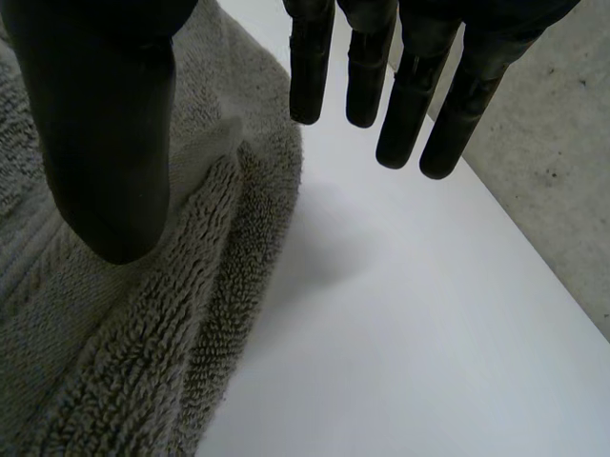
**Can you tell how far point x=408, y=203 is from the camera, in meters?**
0.432 meters.

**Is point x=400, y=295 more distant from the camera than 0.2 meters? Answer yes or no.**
Yes.

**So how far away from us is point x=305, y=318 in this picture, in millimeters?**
301 millimeters.

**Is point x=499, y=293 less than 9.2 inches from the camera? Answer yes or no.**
No.

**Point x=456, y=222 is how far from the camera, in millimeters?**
458 millimeters.

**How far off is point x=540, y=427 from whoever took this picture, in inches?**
14.4 inches.

